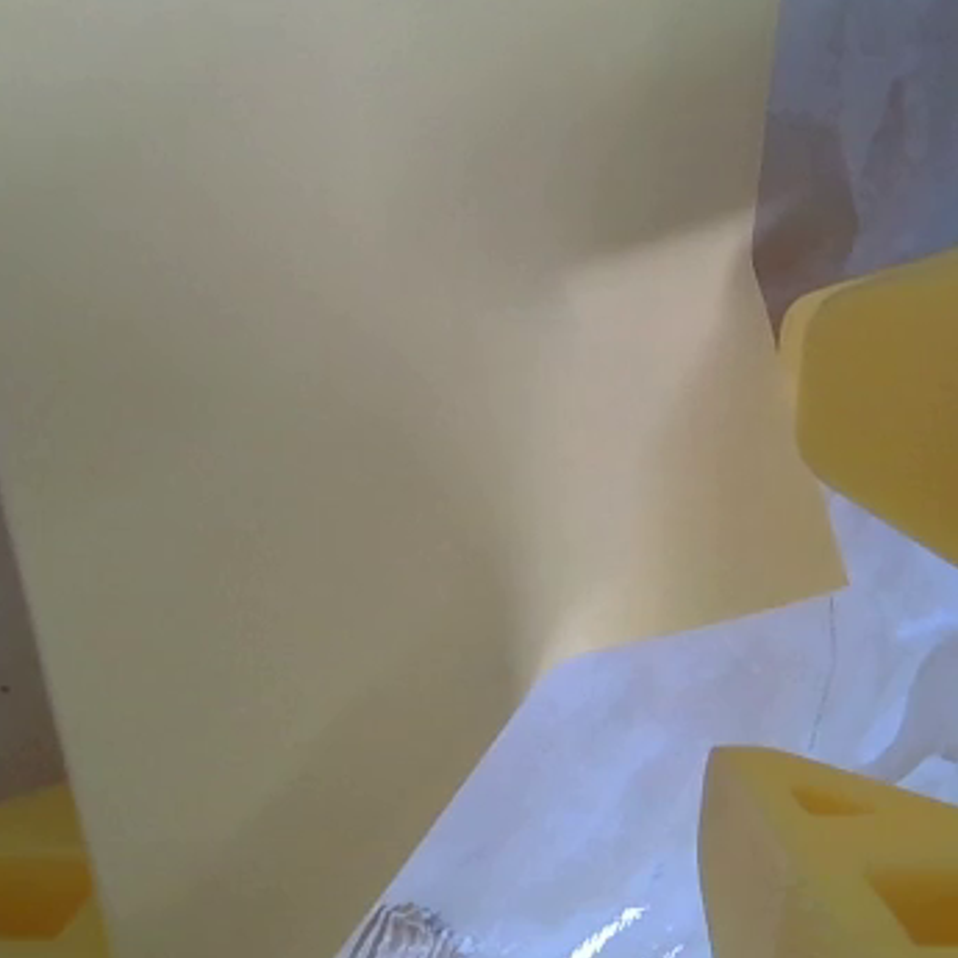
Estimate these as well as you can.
The arm brings its fingertips to the paper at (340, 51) by translating the gripper 1 cm to the left, 6 cm up and 2 cm forward.
